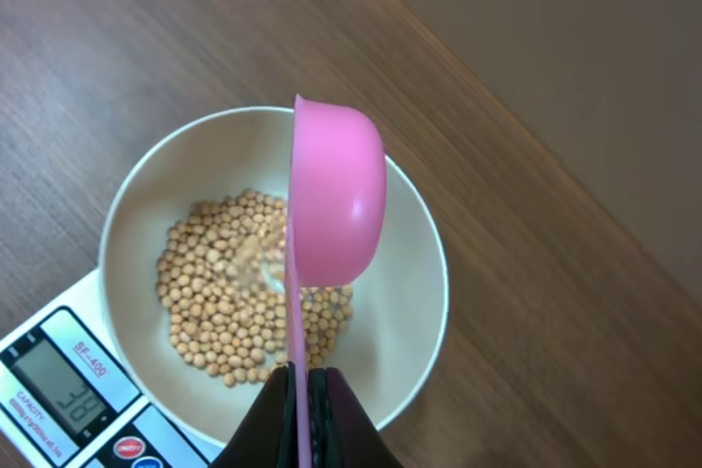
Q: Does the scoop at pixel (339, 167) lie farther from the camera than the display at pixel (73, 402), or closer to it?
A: Closer.
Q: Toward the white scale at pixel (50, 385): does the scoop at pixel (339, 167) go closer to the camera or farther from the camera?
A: Farther.
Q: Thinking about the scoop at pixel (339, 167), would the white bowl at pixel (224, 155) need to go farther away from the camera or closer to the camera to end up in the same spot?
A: Closer.
